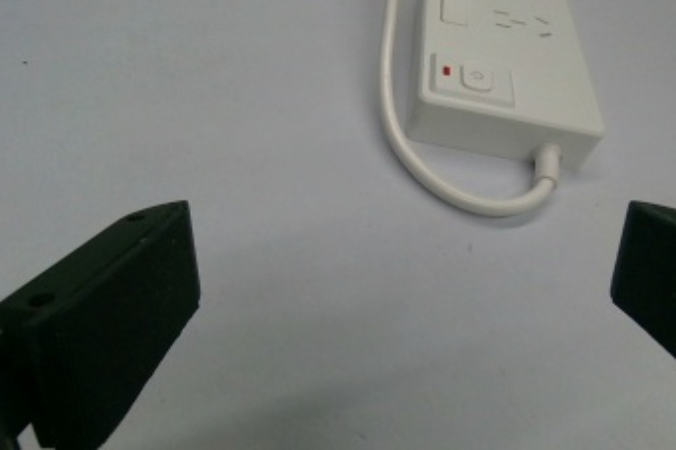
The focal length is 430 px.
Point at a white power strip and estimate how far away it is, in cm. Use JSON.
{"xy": [504, 98], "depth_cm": 18.8}
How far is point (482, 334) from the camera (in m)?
0.152
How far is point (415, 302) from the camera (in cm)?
15.5
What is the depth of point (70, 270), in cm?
6.4
